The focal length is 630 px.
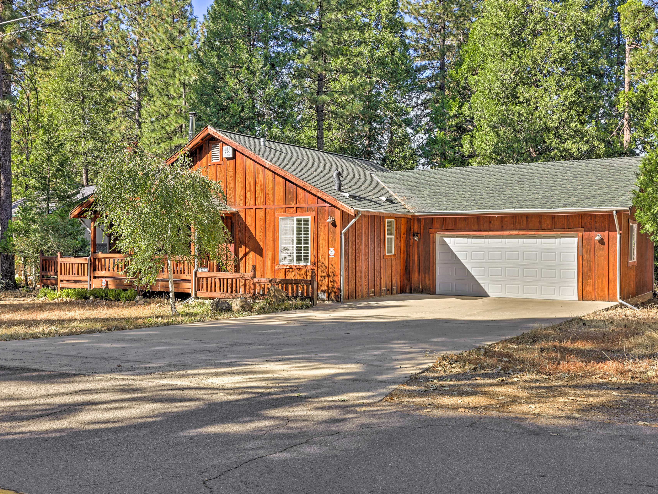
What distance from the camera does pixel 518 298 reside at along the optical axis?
65.2 ft

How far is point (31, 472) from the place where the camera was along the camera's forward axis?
4816 millimetres

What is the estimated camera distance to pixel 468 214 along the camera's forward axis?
20.5 m

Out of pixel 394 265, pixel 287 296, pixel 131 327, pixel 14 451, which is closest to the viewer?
pixel 14 451

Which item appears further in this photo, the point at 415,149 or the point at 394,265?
the point at 415,149

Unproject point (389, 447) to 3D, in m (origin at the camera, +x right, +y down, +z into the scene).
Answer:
(0.52, 1.73, 5.42)

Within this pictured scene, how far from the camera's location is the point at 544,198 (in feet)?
65.5

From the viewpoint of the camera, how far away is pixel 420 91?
39027mm

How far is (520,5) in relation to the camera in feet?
107

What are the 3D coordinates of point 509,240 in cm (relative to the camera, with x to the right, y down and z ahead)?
(586, -20, 2029)

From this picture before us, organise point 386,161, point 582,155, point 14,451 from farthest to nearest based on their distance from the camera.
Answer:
point 386,161, point 582,155, point 14,451

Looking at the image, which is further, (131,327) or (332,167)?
(332,167)

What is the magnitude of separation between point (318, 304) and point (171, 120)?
60.8ft

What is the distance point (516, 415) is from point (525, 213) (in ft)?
46.0

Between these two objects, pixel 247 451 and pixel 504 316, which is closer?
pixel 247 451

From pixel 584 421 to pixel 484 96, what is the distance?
28.9 metres

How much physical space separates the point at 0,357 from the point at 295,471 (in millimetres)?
7104

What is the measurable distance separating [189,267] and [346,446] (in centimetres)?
1587

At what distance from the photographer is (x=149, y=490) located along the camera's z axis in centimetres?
448

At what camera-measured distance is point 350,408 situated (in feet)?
22.4

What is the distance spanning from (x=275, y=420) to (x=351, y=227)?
43.4 ft

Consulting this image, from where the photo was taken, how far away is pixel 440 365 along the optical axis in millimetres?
9136

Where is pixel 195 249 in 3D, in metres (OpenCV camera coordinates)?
(-3.53, 0.07, 16.71)
